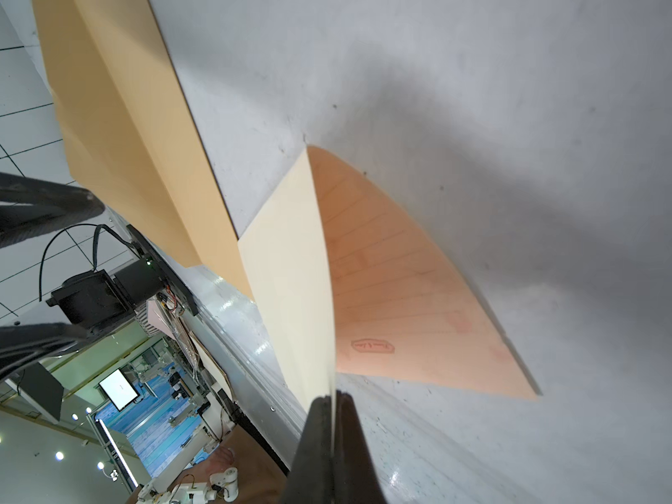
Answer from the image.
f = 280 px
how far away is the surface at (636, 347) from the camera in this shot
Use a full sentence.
In this image, the depth of the surface at (636, 347) is roughly 0.069m.

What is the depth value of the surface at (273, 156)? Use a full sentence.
From the lens, the surface at (273, 156) is about 0.125m away.

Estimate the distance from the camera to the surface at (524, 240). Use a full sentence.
The camera's distance to the surface at (524, 240) comes out to 0.074m.

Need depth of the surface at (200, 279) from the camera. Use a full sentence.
The z-distance from the camera to the surface at (200, 279) is 0.340m.

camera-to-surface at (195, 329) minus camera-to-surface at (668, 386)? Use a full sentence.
How much farther the surface at (195, 329) is than the surface at (668, 386) from the camera: 0.499m.

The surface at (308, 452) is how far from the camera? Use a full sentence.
The surface at (308, 452) lies at roughly 0.070m from the camera.

